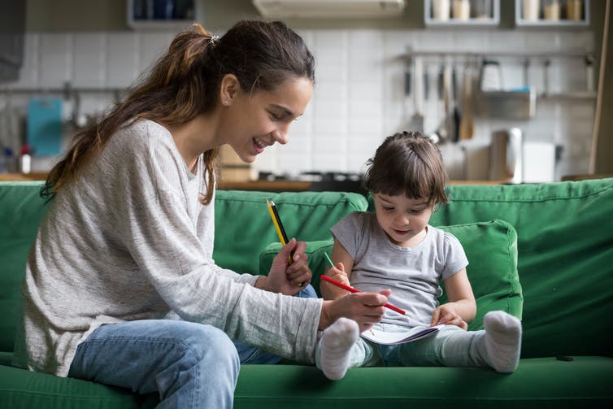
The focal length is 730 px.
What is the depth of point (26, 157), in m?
4.805
